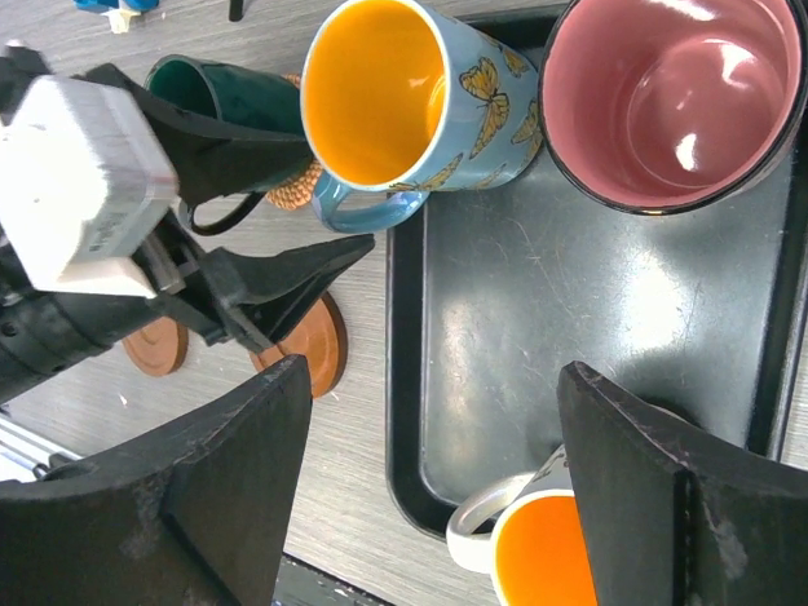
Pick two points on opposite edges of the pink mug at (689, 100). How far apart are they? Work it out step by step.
Real size ≈ 8.5 cm
Endpoints: (541, 100), (804, 100)
Size in pixels = 804 − 541 = 263 px
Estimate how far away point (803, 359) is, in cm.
28.0
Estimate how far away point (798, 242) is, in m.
0.264
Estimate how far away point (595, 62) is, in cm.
23.6
